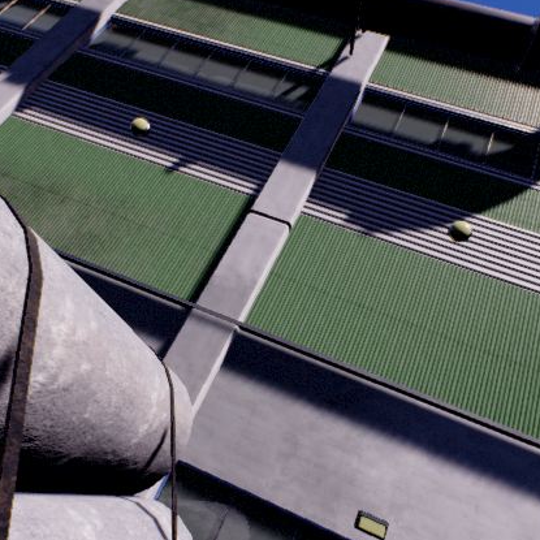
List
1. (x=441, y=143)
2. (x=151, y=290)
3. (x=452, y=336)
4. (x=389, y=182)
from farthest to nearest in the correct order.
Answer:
(x=441, y=143)
(x=389, y=182)
(x=151, y=290)
(x=452, y=336)

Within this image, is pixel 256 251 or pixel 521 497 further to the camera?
pixel 256 251

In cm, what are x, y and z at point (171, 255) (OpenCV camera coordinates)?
(-205, -27, 904)

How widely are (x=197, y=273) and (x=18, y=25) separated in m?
10.6

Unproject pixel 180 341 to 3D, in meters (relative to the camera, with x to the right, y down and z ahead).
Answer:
(-1.64, 1.36, 7.83)

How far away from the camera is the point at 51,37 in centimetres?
1270

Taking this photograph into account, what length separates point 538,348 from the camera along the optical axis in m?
7.44

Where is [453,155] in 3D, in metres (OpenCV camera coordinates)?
(4.53, -2.78, 10.10)

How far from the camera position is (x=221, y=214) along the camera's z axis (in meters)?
9.51

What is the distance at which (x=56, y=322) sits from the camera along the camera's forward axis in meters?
3.01

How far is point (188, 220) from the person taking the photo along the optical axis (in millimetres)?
9476

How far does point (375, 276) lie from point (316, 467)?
3.88 meters

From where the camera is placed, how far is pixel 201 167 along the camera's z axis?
10236 mm

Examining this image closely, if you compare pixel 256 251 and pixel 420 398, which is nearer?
pixel 420 398

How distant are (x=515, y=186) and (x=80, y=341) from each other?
9.69 metres

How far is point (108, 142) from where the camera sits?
1082 centimetres

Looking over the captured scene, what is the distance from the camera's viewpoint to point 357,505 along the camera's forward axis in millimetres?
6388

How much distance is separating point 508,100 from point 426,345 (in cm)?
738

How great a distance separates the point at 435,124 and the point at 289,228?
500 cm

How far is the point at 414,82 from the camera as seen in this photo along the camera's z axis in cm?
1129

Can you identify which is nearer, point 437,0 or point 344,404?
point 344,404

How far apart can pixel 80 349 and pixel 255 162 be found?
7.71m

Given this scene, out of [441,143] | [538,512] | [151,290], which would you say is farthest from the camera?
[441,143]
